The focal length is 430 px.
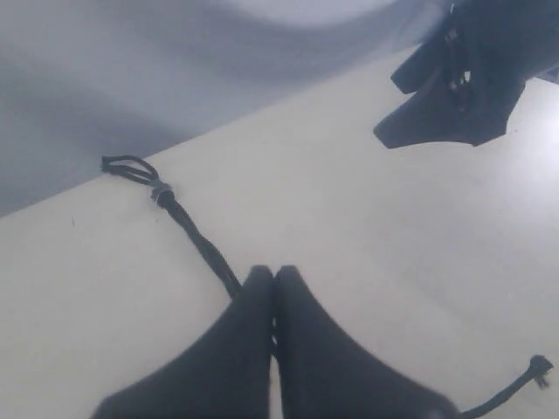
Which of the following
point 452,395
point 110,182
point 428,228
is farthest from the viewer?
point 110,182

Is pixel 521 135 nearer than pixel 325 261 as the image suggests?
No

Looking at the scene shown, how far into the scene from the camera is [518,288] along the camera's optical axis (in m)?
0.44

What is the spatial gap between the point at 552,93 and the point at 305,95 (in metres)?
0.43

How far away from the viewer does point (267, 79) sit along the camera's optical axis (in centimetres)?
80.5

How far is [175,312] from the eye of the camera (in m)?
0.45

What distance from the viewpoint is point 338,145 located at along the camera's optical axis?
0.68 m

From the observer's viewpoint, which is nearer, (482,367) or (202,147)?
(482,367)

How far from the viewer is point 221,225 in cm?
55.3

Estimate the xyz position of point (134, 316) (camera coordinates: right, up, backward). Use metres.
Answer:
(-0.150, -0.132, -0.454)

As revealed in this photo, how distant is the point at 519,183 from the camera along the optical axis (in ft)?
1.88

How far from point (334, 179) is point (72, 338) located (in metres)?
0.37

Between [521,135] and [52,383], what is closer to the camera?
[52,383]

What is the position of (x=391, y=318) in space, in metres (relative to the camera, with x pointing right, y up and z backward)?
(0.112, -0.126, -0.427)

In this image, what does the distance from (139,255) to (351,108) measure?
444mm

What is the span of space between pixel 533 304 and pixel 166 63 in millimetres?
603

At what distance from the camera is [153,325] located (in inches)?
17.42

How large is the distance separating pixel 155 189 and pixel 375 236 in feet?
1.02

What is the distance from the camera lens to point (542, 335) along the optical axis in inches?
15.78

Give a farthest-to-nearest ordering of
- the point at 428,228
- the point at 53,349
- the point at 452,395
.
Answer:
the point at 428,228 → the point at 53,349 → the point at 452,395

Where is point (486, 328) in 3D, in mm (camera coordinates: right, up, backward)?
(197, -131, -410)

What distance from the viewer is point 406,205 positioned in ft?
1.82

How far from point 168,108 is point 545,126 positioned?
24.01 inches
